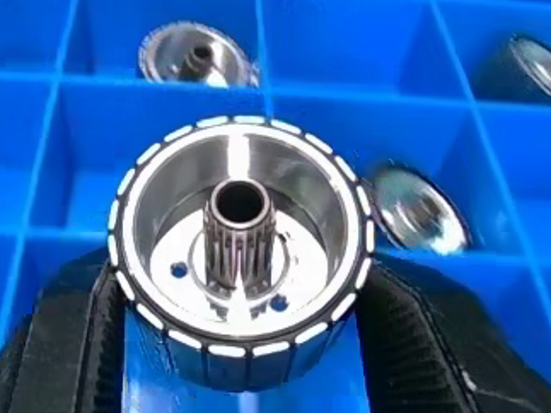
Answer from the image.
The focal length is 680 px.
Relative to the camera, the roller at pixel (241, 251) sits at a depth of 9 cm.
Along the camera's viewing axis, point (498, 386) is 7 cm out.
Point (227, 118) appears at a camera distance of 10 cm.
